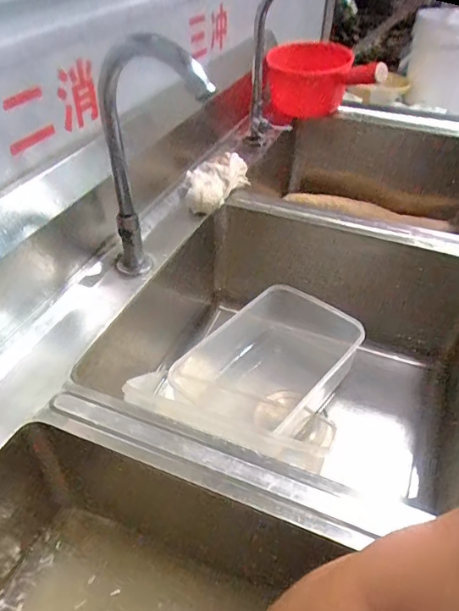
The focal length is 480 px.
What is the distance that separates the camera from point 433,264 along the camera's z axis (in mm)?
691

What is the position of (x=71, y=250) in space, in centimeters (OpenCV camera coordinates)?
(-22.4, -7.7, 68.3)

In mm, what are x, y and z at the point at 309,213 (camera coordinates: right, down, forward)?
(124, -142, 745)

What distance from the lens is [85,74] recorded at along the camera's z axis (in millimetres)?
588

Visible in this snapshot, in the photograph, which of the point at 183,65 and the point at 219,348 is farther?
the point at 219,348

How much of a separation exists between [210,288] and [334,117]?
742mm

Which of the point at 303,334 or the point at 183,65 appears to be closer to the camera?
the point at 183,65

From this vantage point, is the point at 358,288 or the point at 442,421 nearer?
the point at 442,421

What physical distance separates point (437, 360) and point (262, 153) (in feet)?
1.78

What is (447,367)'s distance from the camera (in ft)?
2.43

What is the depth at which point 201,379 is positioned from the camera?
2.325 feet

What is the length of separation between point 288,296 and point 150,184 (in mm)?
283

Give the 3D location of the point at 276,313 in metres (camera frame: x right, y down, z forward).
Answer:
(0.077, 0.013, 0.789)

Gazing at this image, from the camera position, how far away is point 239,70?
88.8cm

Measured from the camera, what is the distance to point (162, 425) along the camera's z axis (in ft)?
1.46

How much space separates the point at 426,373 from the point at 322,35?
1.06 meters

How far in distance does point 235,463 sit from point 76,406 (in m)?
0.16

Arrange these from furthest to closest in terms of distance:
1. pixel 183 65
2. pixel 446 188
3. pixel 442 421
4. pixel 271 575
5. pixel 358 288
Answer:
pixel 446 188, pixel 358 288, pixel 442 421, pixel 271 575, pixel 183 65

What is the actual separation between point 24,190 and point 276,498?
499mm

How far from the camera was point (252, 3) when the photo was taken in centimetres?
76.0

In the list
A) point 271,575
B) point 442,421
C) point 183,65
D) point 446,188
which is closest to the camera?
point 183,65

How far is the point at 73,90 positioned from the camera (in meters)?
0.58

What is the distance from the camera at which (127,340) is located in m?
0.67
